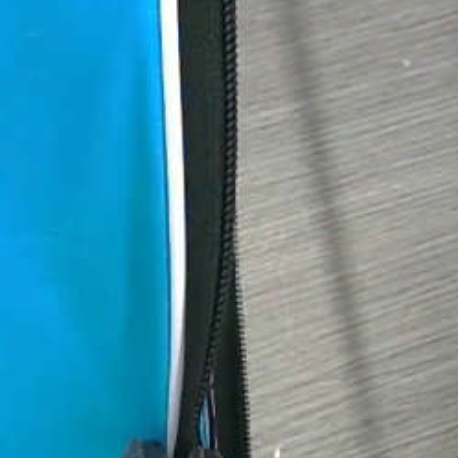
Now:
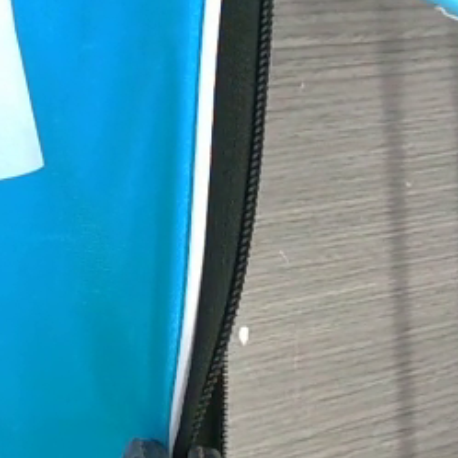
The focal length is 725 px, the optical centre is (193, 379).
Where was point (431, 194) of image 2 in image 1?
[438, 71]
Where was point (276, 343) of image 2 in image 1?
[257, 276]
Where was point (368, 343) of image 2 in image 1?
[373, 263]
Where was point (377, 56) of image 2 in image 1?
out of view
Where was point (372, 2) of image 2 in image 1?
out of view
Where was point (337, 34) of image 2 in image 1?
out of view
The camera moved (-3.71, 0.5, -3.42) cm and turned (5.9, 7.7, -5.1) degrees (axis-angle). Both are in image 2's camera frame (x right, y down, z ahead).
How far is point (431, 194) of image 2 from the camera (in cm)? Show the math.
Match in image 1: (438, 71)
Lens distortion: small
Without the rotation = (438, 71) rotated by (-5.9, -7.7, 5.1) degrees = (348, 182)
Disparity in x = 348 − 431 = -83 px
Pixels from centre = 348 − 193 = 155 px
Depth = (focal length × move right − pixels from centre × move ahead) / disparity = (725 × (-3.71) − 155 × (-3.42)) / (-83) = (-2689.75 − (-530.1)) / (-83) = -2159.65 / (-83) = 26.0 cm
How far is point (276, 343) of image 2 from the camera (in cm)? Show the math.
Match in image 1: (257, 276)
Lens distortion: small
Without the rotation = (257, 276) rotated by (-5.9, -7.7, 5.1) degrees = (165, 353)
Disparity in x = 165 − 276 = -111 px
Pixels from centre = 165 − 193 = -28 px
Depth = (focal length × move right − pixels from centre × move ahead) / disparity = (725 × (-3.71) − (-28) × (-3.42)) / (-111) = (-2689.75 − 95.76) / (-111) = -2785.51 / (-111) = 25.1 cm
